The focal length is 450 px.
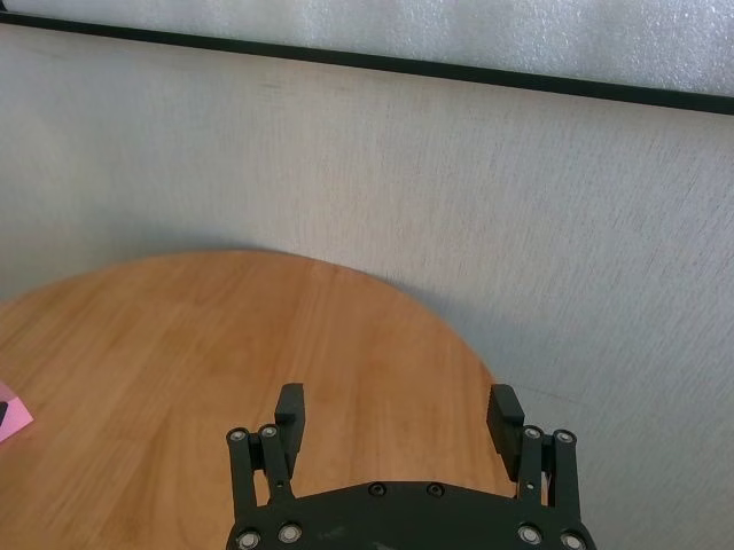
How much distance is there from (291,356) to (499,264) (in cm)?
23.5

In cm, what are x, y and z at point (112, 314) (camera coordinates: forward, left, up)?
(47.8, 27.0, -3.9)

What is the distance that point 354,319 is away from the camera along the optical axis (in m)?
0.484

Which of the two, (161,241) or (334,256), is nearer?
(334,256)

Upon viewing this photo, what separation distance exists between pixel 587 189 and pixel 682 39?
0.426 ft

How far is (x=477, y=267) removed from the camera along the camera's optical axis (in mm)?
492

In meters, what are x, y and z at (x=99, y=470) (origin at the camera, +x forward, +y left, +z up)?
(0.339, 0.203, -0.146)

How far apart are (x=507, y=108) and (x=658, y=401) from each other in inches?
14.57

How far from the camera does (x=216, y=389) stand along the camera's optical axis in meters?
0.404

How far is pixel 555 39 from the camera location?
33.4 cm

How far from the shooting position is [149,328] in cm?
46.4

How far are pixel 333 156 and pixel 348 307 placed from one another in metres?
0.164

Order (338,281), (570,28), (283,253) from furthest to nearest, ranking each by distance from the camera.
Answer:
(283,253) > (338,281) > (570,28)

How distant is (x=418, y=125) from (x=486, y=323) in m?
0.241

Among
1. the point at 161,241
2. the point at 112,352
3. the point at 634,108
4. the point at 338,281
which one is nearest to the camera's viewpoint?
the point at 634,108

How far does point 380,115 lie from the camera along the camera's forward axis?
0.435 metres

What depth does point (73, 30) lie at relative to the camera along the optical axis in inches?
18.64

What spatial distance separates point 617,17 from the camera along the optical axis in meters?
0.313

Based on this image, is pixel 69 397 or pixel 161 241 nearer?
pixel 69 397

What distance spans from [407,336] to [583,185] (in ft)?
0.714

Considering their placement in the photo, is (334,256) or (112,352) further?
(334,256)

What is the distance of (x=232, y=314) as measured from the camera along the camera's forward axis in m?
0.485

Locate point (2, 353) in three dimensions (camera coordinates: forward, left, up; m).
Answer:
(0.429, 0.349, -0.073)
